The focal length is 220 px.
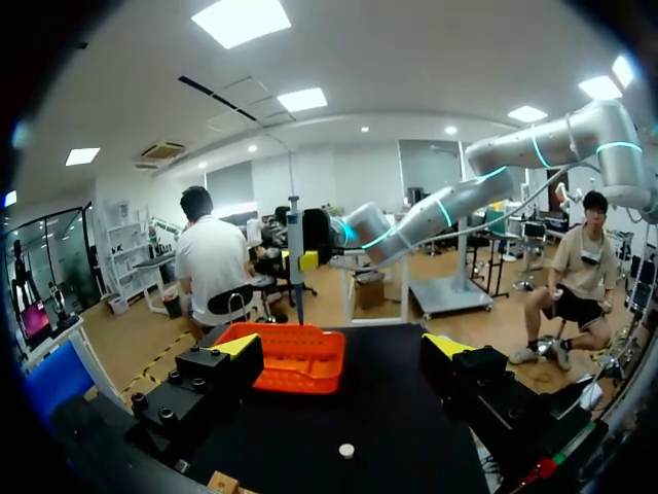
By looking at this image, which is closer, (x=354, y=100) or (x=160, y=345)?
(x=160, y=345)

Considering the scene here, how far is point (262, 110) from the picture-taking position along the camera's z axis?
254.1 centimetres

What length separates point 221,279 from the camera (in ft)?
3.662

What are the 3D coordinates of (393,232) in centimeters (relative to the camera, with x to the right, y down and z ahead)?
(14.1, -6.5, 55.7)

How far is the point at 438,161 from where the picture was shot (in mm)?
4657

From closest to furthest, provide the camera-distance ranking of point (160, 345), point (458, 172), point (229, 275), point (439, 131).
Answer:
point (229, 275), point (160, 345), point (439, 131), point (458, 172)

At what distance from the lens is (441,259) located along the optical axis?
11.843 feet

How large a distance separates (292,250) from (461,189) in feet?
1.484

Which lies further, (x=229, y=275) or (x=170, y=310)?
(x=170, y=310)

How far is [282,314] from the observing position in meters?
2.282

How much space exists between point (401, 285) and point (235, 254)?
2.134 meters

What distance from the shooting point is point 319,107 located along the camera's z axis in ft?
9.220

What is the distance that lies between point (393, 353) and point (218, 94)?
288.7 cm

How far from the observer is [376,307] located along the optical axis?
2.286 m

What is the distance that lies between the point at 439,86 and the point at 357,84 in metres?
1.125

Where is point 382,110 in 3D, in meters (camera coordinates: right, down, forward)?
(0.730, -2.451, 3.015)

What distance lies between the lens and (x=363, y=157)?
4.749 meters

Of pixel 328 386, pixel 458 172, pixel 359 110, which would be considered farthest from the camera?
pixel 458 172

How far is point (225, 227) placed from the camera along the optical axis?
3.873 feet

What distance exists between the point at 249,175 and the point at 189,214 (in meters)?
4.626

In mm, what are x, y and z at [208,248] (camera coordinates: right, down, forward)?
(-729, -47, 1060)

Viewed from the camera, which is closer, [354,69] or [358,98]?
[354,69]

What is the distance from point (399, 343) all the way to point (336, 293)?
2.233 m
